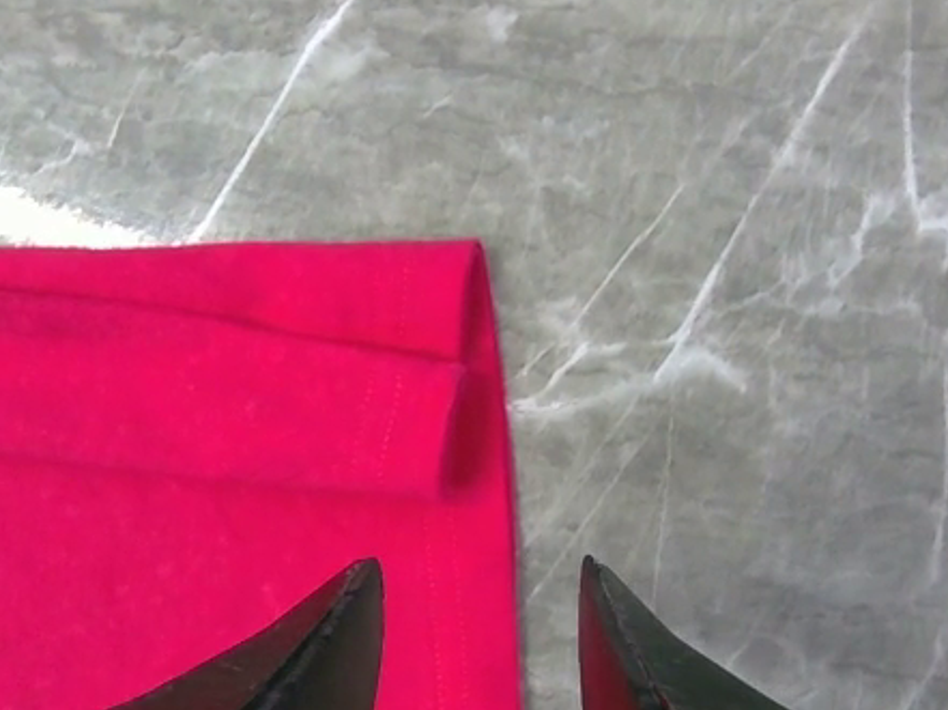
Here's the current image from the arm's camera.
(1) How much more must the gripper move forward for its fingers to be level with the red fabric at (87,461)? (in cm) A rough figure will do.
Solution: approximately 6 centimeters
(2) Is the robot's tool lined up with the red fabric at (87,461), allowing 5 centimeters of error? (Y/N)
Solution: N
